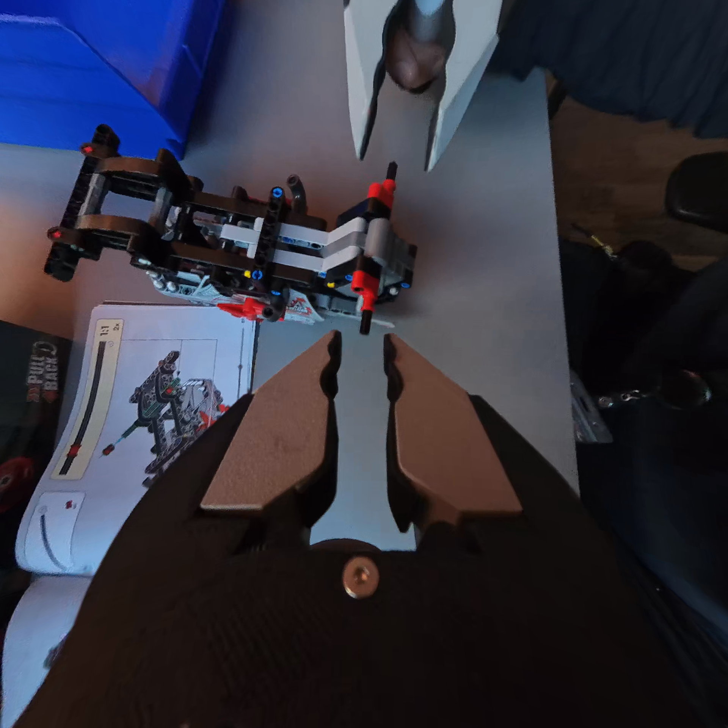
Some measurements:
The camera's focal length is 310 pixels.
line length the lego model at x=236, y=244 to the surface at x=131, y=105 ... 0.15 metres.
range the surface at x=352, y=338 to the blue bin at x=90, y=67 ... 0.23 metres.
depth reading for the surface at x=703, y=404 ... 0.20 metres.
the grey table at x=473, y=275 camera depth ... 0.24 metres.
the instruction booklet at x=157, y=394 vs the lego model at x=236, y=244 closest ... The lego model.
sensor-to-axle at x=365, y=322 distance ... 0.16 metres.
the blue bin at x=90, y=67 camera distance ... 0.18 metres.
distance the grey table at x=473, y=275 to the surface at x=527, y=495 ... 0.20 metres.
